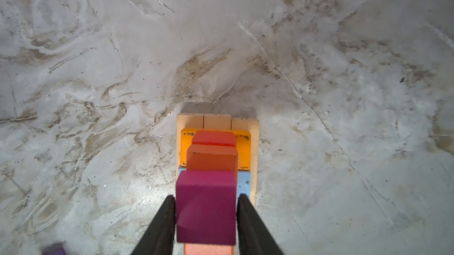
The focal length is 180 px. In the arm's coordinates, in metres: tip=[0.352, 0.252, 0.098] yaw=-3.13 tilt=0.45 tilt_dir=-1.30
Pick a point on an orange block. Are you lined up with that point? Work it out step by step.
Orange block: pixel (207, 158)
Going straight down, the gripper lands at: (204, 204)
Gap right in the image ≈ 0.001 m
Gap up in the image ≈ 0.021 m
Image right, in the arm's axes = (cos(yaw), sin(yaw)) = (cos(-3.13), sin(-3.13)) = (-1.000, -0.012)
Image up, in the arm's axes = (-sin(yaw), cos(yaw)) = (0.012, -1.000)
Move = gap right · image right + gap up · image up = 0.001 · (-1.000, -0.012) + 0.021 · (0.012, -1.000) = (-0.001, -0.021) m
New position = tip + move = (0.352, 0.252) + (-0.001, -0.021) = (0.351, 0.231) m
Distance to move = √((-0.001)² + (-0.021)²) = 0.021 m
Lined up (within 0.02 m)? 0.021 ≥ 0.02, so no
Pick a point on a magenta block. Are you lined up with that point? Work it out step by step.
Magenta block: pixel (206, 189)
Going straight down, the gripper lands at: (204, 204)
Gap right in the image ≈ 0.002 m
Gap up in the image ≈ 0.013 m
Image right, in the arm's axes = (cos(yaw), sin(yaw)) = (cos(-3.13), sin(-3.13)) = (-1.000, -0.012)
Image up, in the arm's axes = (-sin(yaw), cos(yaw)) = (0.012, -1.000)
Move = gap right · image right + gap up · image up = 0.002 · (-1.000, -0.012) + 0.013 · (0.012, -1.000) = (-0.002, -0.013) m
New position = tip + move = (0.352, 0.252) + (-0.002, -0.013) = (0.350, 0.239) m
Distance to move = √((-0.002)² + (-0.013)²) = 0.013 m
Lined up (within 0.02 m)? 0.013 < 0.02, so yes
